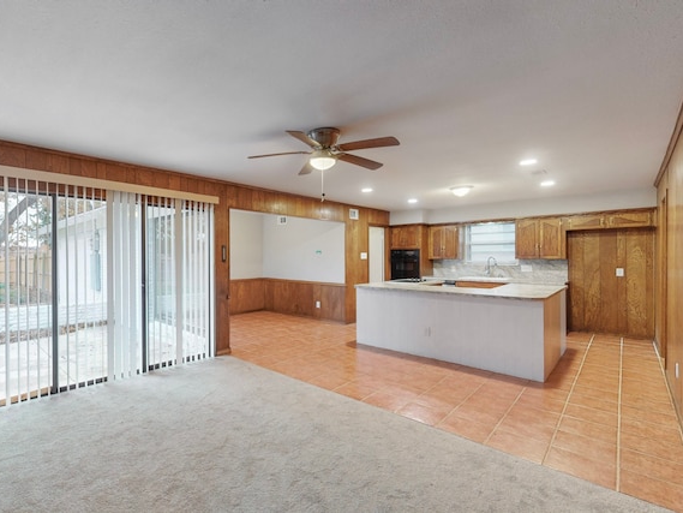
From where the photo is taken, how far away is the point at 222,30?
5.40ft

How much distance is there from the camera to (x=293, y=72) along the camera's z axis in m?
2.02

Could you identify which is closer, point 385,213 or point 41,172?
point 41,172

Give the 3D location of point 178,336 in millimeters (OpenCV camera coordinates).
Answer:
(-1969, 971, 4353)

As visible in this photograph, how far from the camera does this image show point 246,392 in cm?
351

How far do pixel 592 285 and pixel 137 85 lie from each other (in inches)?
268

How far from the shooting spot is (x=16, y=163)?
322cm

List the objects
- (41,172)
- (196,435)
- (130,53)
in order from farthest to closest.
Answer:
(41,172), (196,435), (130,53)

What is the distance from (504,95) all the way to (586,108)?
70 cm

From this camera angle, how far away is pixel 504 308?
4076 mm

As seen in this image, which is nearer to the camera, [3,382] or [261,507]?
[261,507]

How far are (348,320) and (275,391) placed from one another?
11.9 feet

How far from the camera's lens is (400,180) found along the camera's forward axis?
4.89 meters

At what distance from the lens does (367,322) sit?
533 centimetres

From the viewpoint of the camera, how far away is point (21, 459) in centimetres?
237

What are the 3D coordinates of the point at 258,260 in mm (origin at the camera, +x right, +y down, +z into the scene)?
(-2011, 89, 8771)

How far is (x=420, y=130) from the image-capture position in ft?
9.63

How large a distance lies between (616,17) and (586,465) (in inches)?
97.7

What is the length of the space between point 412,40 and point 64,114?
98.3 inches

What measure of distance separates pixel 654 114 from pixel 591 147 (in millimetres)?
779

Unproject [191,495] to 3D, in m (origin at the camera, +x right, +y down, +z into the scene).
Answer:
(-0.84, 1.34, 2.03)

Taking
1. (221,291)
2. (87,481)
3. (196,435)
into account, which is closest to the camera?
(87,481)

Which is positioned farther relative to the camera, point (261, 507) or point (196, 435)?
point (196, 435)
